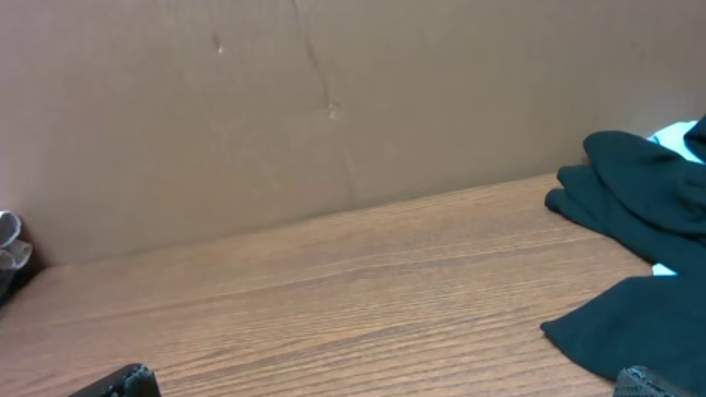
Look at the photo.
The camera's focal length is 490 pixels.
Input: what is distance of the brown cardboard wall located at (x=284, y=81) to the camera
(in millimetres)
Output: 589 millimetres.
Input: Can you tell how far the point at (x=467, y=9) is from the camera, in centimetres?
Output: 53.3 centimetres.
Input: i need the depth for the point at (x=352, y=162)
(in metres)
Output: 0.629 metres.
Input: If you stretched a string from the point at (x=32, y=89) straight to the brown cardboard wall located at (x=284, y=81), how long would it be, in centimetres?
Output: 31.3 centimetres.
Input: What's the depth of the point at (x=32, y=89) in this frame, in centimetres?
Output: 62.0 centimetres.
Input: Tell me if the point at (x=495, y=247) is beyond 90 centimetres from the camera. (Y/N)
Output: N.
